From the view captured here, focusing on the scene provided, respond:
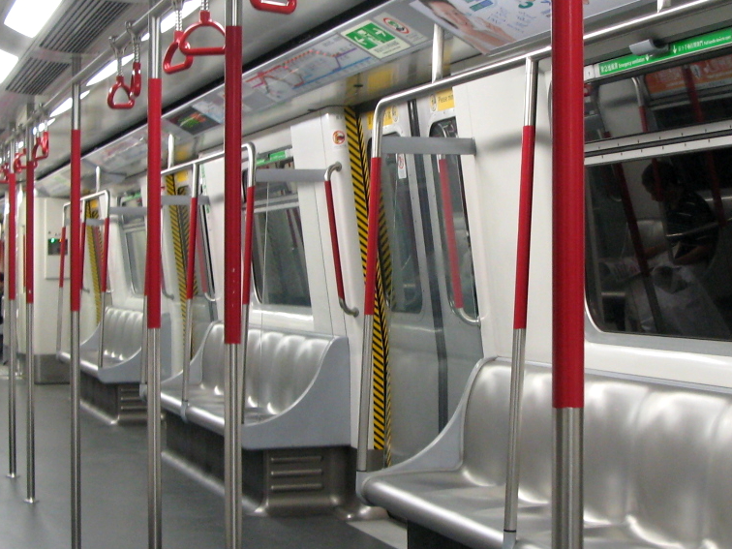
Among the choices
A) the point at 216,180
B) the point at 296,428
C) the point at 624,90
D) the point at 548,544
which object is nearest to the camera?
the point at 548,544

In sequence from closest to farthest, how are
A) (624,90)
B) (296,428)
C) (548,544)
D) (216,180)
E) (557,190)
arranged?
(557,190), (548,544), (624,90), (296,428), (216,180)

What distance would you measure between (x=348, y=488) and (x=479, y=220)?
2171 mm

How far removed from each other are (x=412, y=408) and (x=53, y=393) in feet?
33.5

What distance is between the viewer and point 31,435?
7.61 meters

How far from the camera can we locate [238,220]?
354 cm

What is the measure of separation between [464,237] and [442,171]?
0.54 m

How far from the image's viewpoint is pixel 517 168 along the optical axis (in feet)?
19.1

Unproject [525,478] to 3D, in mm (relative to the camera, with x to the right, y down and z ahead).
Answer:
(677, 866, 5104)

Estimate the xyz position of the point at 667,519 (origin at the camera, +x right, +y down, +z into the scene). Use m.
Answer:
(1.07, 0.87, 4.25)

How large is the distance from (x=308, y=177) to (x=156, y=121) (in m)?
3.48

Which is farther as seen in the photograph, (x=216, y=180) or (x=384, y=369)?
(x=216, y=180)

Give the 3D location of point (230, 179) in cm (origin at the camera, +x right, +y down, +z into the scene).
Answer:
(-44, -31, 397)

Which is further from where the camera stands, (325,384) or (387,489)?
(325,384)

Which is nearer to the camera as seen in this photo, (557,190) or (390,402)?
(557,190)

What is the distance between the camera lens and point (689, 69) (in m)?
4.57

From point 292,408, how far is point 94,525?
4.34 feet

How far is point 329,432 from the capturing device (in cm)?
737

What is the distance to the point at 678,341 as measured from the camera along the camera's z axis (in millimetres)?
4902

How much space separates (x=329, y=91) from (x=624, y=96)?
2.66 metres

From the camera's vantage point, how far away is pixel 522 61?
4.24 metres

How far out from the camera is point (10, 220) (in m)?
8.96

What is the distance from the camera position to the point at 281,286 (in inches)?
352
